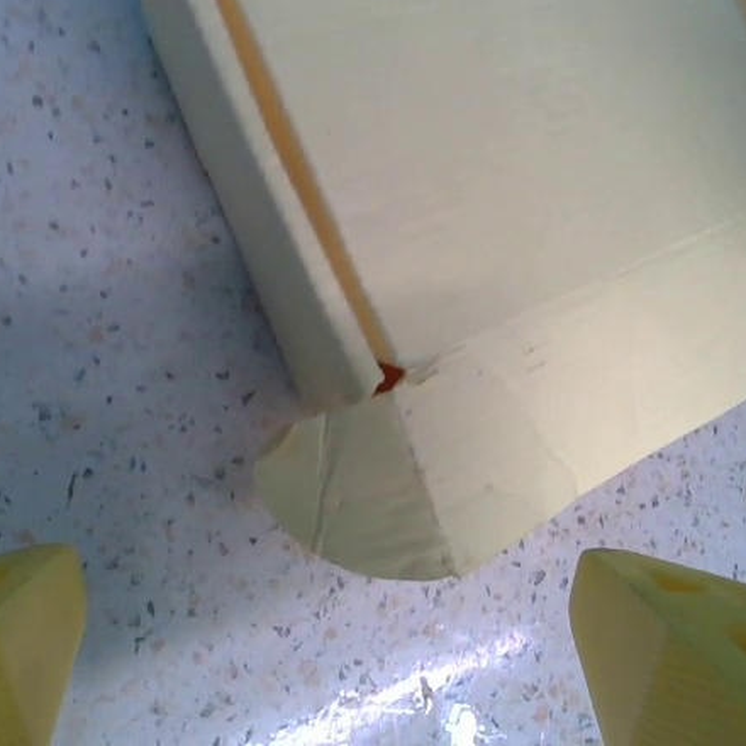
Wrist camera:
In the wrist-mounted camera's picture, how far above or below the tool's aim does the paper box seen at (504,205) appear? 3.6 cm up
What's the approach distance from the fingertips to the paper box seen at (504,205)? 6.4 cm
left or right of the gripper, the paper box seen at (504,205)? right
